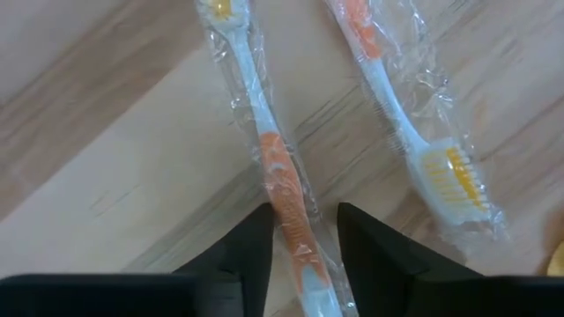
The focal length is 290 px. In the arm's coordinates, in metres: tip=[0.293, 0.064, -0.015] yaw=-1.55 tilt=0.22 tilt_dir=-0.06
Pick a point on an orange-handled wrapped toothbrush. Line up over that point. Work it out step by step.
Orange-handled wrapped toothbrush: pixel (278, 167)
Going straight down, the gripper lands at: (310, 211)
Gap right in the image ≈ -0.013 m
Gap up in the image ≈ 0.017 m
Image right, in the arm's axes = (cos(yaw), sin(yaw)) = (cos(-1.55), sin(-1.55)) = (0.021, -1.000)
Image up, in the arm's axes = (-sin(yaw), cos(yaw)) = (1.000, 0.021)
Move = gap right * image right + gap up * image up = -0.013 * (0.021, -1.000) + 0.017 * (1.000, 0.021) = (0.017, 0.013) m
New position = tip + move = (0.293, 0.064) + (0.017, 0.013) = (0.310, 0.077) m
Length of the move = sqrt(0.017^2 + 0.013^2) = 0.021 m
Lined up already (within 0.02 m)? 0.021 >= 0.02, so no
